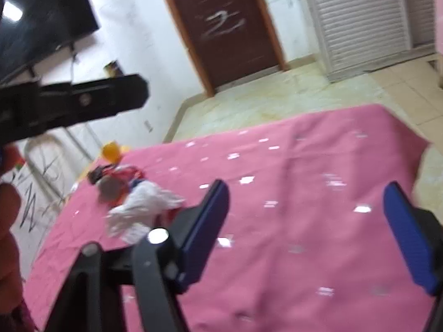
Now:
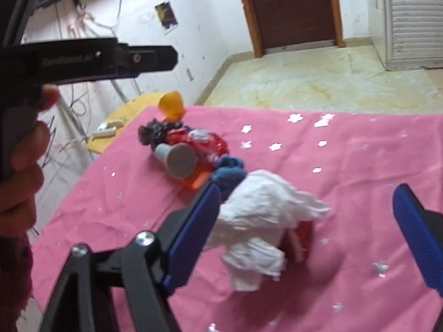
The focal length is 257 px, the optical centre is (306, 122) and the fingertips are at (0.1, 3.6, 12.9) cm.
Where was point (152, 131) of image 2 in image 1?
[97, 176]
